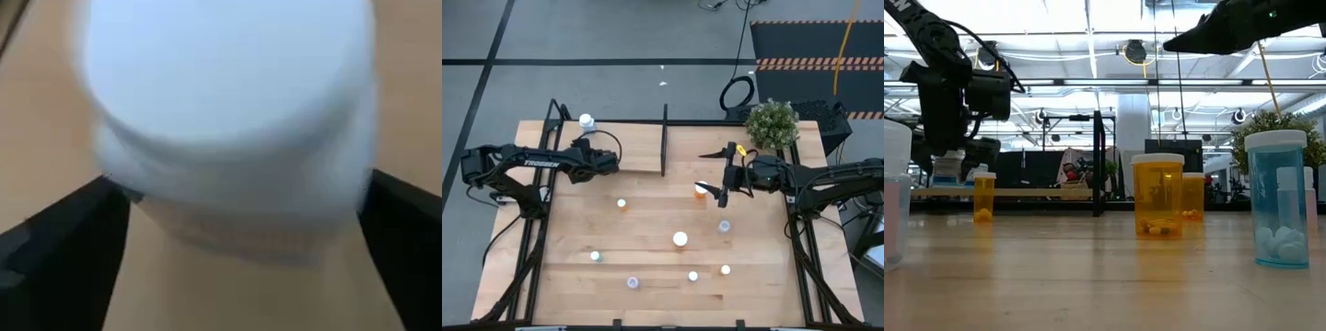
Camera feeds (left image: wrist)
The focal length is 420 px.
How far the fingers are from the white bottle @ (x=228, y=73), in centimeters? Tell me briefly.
About 5.7cm from the white bottle @ (x=228, y=73).
